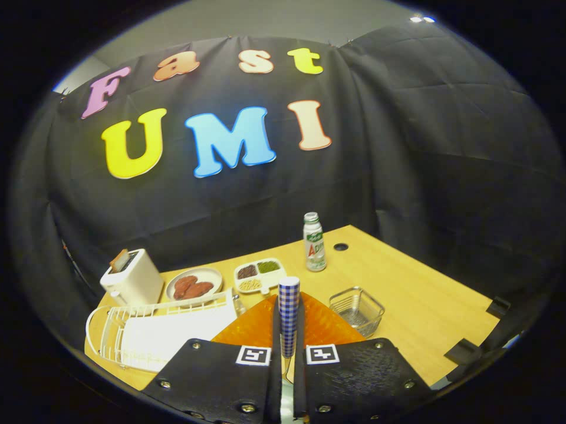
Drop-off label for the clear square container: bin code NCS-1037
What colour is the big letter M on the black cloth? The letter M is blue.
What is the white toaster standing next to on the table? The toaster is next to a round plate with reddish-brown food on it.
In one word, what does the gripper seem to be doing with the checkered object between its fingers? Holding
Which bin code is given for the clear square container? The bin code for the clear square container is NCS-1037.
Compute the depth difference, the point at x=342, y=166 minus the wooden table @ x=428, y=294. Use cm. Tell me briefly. It's 60.2 centimeters deeper.
